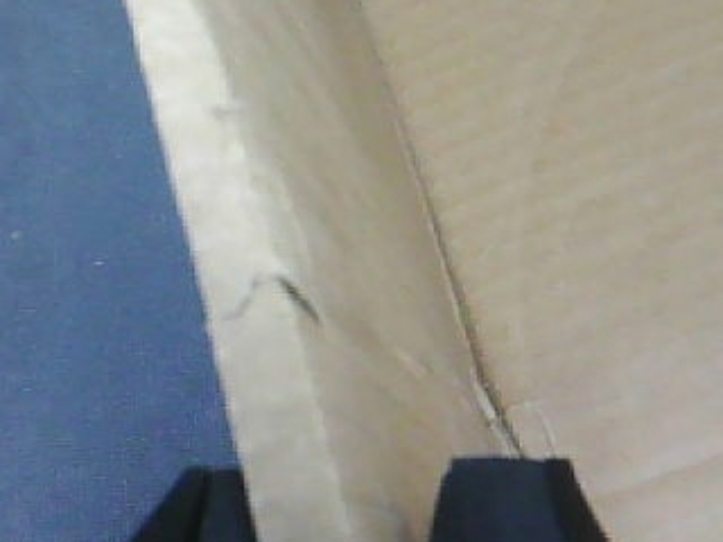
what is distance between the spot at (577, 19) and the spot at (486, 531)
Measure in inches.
9.9 in
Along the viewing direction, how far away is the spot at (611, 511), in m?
0.271 m
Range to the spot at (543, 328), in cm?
29.2 cm
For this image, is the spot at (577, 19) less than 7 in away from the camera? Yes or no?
no
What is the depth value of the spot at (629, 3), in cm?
31.8 cm
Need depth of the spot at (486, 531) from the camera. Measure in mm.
92 mm
